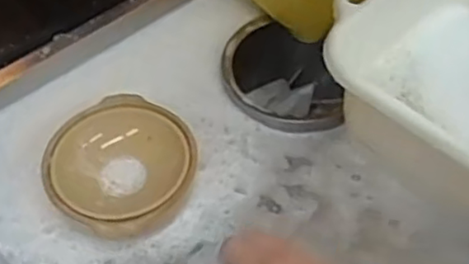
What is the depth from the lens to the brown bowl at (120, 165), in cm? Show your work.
Opposite edges: (41, 165), (197, 165)
Physical size parallel to the image plane ≈ 17.6 cm
Size in pixels = 197 − 41 = 156 px
Focal length ≈ 660 px
Depth = focal length × physical size ÷ size in pixels = 660 × 17.6 ÷ 156 = 74.5 cm
